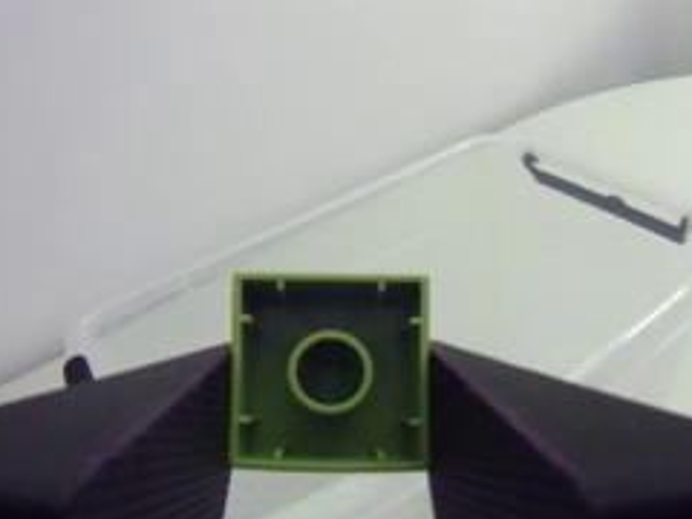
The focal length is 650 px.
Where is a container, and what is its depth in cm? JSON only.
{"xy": [583, 211], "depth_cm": 34.9}
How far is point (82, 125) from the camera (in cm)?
55.1
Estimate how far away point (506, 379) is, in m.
0.079
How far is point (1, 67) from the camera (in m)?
0.496
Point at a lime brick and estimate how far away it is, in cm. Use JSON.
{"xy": [330, 373], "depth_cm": 10.5}
